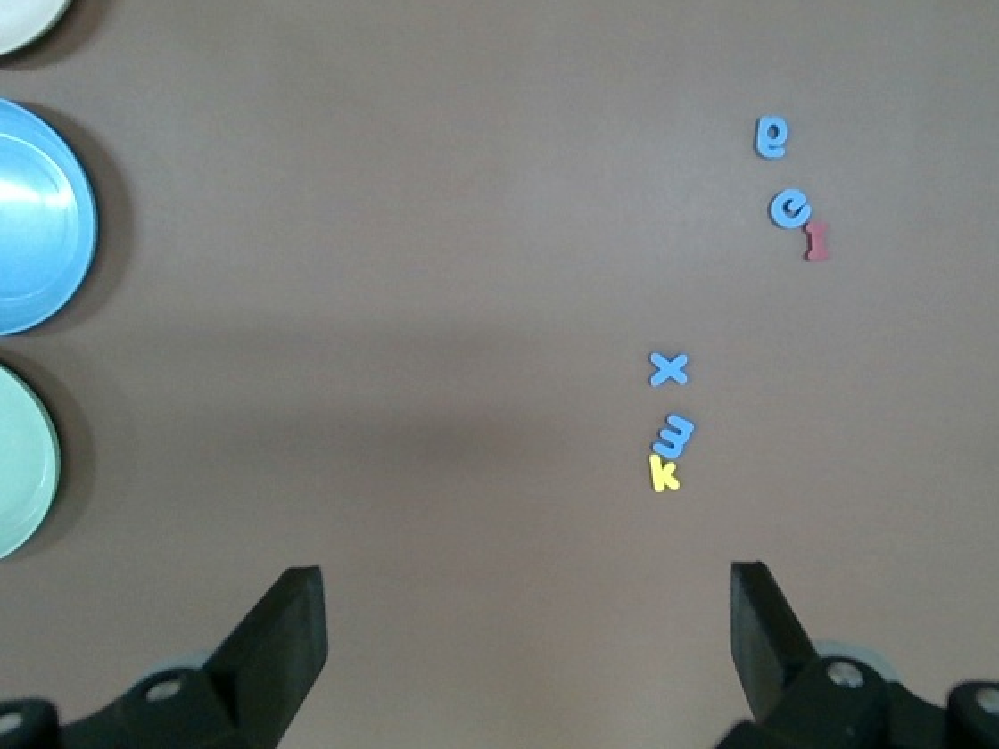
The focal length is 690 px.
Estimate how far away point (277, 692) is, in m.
0.125
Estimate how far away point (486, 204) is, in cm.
58.0
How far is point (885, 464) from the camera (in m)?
0.602
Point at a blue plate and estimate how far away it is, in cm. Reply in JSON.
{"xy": [45, 191], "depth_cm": 57.5}
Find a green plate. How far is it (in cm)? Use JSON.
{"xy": [29, 444], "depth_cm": 59.5}
